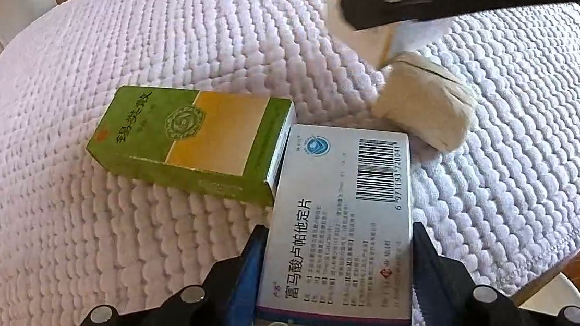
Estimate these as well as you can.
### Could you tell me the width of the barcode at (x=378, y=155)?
1.6 cm.

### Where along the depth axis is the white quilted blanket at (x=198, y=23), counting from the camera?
22.2 cm.

